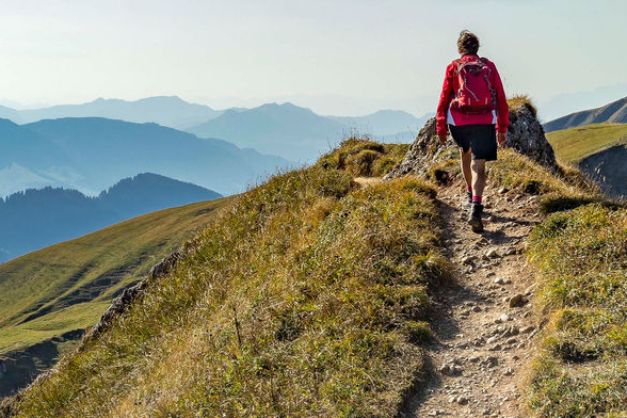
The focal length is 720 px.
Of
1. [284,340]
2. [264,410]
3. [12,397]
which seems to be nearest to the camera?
[264,410]

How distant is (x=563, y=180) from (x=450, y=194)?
271cm

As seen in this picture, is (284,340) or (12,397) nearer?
(284,340)

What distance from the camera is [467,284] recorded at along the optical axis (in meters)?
13.3

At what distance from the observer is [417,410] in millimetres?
10241

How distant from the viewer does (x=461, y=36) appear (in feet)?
48.8

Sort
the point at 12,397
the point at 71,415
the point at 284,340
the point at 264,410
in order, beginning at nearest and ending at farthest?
the point at 264,410 → the point at 284,340 → the point at 71,415 → the point at 12,397

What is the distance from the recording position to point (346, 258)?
14.0 metres

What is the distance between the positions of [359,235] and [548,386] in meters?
5.89

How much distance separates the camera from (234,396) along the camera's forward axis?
11.6 metres

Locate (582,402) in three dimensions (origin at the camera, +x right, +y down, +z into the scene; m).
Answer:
(3.19, 2.30, 8.84)

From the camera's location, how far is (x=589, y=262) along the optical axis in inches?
471

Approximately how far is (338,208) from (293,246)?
1460 millimetres

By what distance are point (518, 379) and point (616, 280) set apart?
2.28 m

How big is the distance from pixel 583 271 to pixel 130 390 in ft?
32.6

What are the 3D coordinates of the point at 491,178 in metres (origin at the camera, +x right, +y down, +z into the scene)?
(4.16, -0.71, 17.17)

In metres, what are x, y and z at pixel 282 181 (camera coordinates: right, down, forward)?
(-1.02, -0.86, 23.04)

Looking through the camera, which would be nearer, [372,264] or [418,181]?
[372,264]

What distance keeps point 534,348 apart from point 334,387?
9.81 ft

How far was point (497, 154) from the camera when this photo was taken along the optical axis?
1767cm

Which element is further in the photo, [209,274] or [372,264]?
[209,274]

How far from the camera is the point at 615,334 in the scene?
385 inches

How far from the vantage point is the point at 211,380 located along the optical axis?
12409mm
